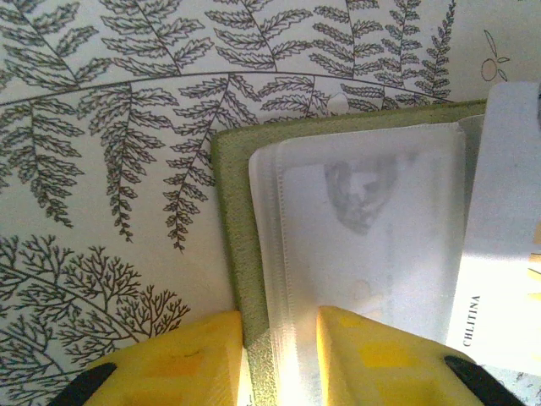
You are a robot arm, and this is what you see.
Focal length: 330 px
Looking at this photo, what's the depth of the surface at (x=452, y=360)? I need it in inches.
Around 2.4 in.
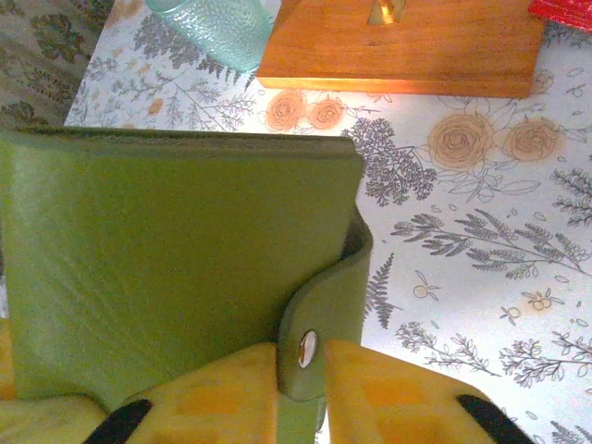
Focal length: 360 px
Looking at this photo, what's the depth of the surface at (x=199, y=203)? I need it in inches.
Around 2.7 in.
